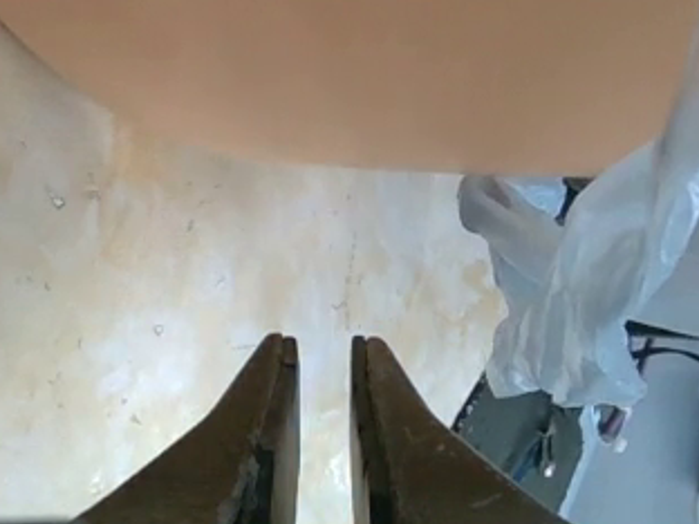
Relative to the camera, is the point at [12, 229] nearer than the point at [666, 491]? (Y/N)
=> Y.
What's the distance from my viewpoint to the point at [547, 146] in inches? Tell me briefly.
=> Around 6.2 in.
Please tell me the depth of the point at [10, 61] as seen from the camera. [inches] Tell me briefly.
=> It's roughly 7.7 in from the lens.
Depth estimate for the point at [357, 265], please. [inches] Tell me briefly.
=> 12.9 in, roughly.
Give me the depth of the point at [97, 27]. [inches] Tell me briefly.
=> That's 6.8 in.
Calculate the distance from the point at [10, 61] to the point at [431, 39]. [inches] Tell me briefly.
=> Roughly 3.8 in in a straight line.
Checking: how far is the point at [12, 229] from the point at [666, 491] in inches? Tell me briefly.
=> Looks like 25.8 in.
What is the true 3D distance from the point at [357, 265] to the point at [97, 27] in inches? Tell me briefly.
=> Around 6.6 in.
